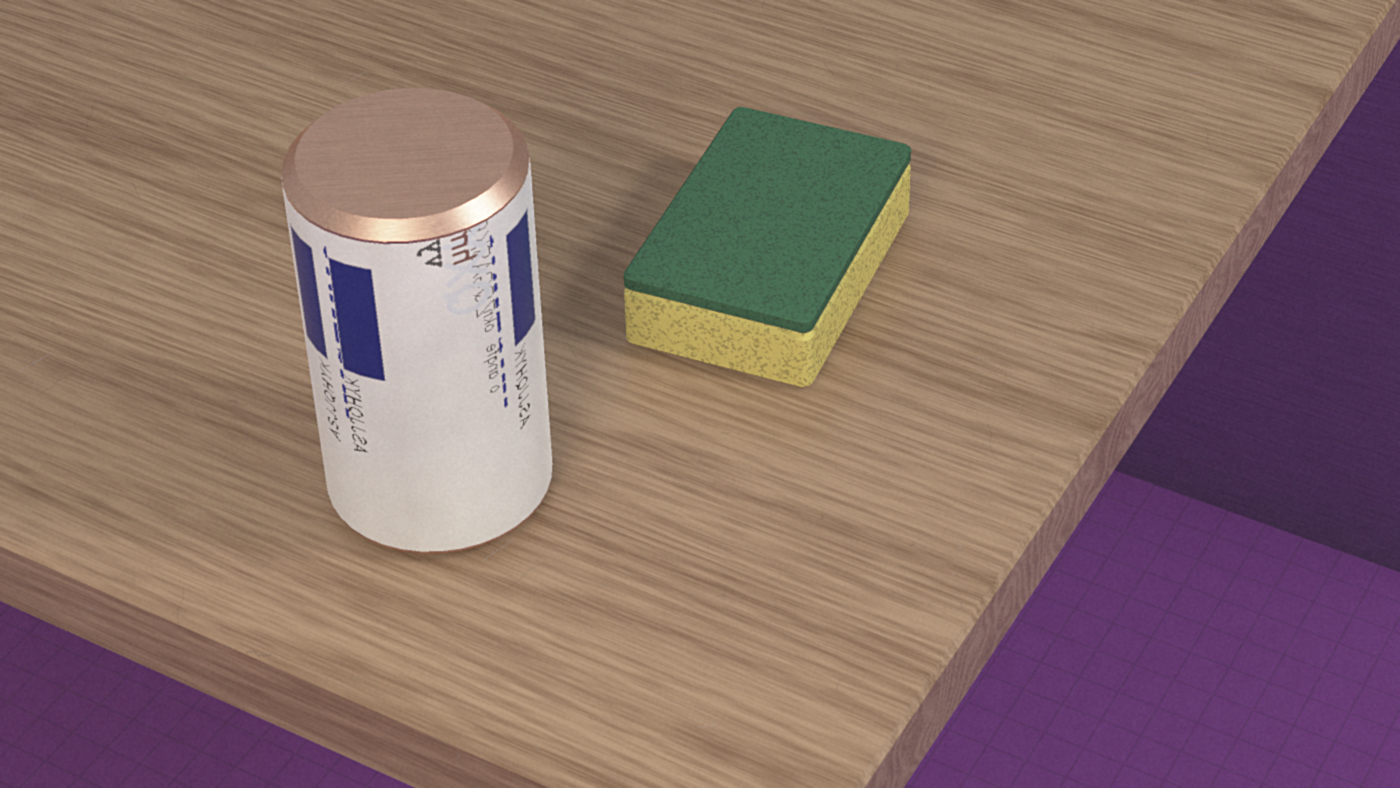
**Is it the can at <421, 316> or the sponge at <768, 246> that's closer to the camera? Format: JSON**
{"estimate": "can"}

**In terms of distance from the camera, does the surface at <502, 741> exceed the surface at <78, 111>? Format: JSON**
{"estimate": false}

**Say which is nearer to the lens: the surface at <482, 216> or the surface at <857, 231>. Format: JSON**
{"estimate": "surface at <482, 216>"}

**The surface at <389, 337> or the surface at <740, 202>: which one is farther away from the camera? Format: JSON**
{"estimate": "surface at <740, 202>"}

